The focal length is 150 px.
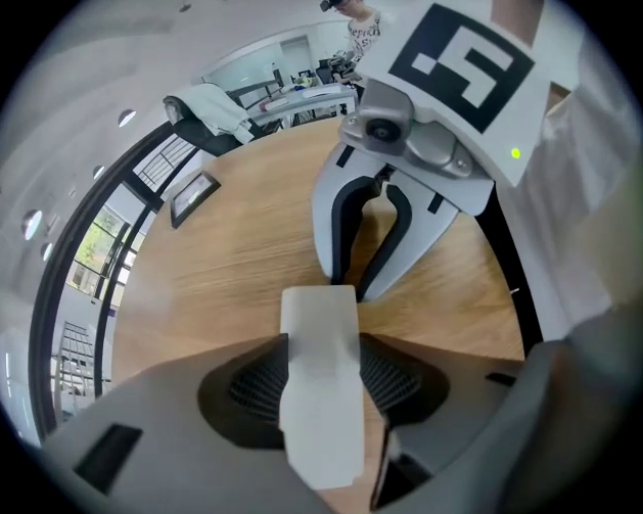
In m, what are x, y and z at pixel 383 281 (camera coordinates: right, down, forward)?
(0.047, 0.019, 0.111)

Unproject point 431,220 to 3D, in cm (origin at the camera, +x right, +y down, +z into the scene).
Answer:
(7.0, -2.3, 8.4)

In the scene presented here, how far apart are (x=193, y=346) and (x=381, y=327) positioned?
0.23m

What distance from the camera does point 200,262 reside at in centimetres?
21.1

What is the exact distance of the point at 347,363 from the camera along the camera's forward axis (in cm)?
9.7

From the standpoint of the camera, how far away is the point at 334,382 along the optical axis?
92 millimetres

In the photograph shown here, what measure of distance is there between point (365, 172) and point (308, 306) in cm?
10.7

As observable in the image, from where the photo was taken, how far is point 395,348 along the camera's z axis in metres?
0.06

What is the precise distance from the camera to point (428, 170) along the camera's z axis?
0.07 m

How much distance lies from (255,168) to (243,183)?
0.05 metres

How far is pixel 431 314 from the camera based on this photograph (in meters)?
0.12

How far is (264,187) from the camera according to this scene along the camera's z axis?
0.840 ft

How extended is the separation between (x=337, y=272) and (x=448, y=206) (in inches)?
3.60

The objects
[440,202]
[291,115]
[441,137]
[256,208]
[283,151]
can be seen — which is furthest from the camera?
[291,115]

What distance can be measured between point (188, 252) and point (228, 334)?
0.18m

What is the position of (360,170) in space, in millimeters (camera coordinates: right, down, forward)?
(25, -57, 91)

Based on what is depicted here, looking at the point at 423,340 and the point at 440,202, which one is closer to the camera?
the point at 440,202

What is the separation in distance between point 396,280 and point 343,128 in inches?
4.35

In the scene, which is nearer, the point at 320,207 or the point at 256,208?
the point at 320,207

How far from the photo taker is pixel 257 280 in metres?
0.17

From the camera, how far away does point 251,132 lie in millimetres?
601

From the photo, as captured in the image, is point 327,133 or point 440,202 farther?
point 327,133

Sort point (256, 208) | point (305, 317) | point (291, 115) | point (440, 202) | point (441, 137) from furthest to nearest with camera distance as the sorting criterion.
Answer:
point (291, 115) → point (256, 208) → point (305, 317) → point (440, 202) → point (441, 137)
